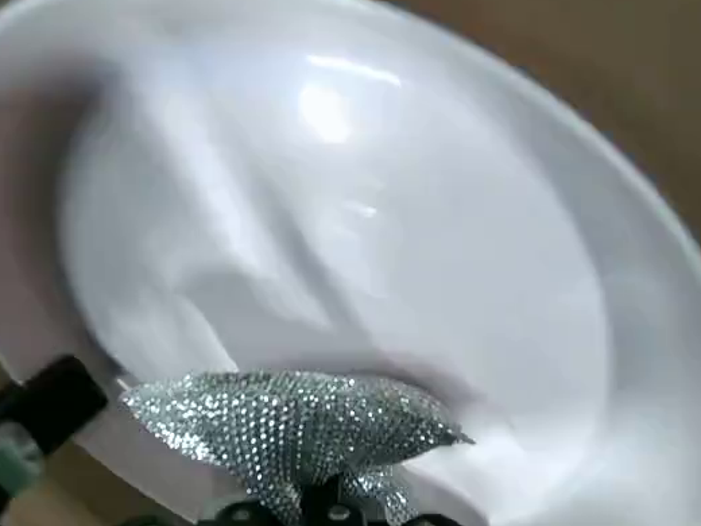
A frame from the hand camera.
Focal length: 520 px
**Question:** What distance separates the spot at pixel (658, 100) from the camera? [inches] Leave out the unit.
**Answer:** 3.1

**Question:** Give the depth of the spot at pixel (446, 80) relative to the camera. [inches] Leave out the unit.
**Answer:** 3.4

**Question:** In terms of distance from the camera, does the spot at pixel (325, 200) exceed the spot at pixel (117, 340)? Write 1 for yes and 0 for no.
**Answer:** 0

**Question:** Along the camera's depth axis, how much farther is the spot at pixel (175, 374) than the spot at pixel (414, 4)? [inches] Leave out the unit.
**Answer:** 3.3

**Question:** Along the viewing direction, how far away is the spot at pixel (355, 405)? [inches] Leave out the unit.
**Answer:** 4.9

